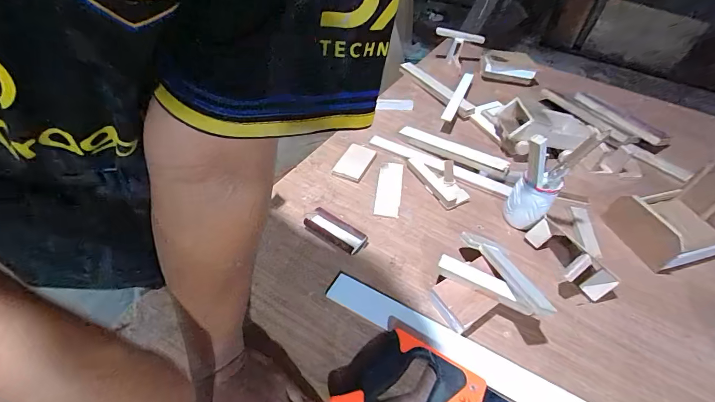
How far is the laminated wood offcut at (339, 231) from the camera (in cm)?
55.0
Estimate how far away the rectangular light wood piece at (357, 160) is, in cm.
67.7
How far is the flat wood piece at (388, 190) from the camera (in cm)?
64.3
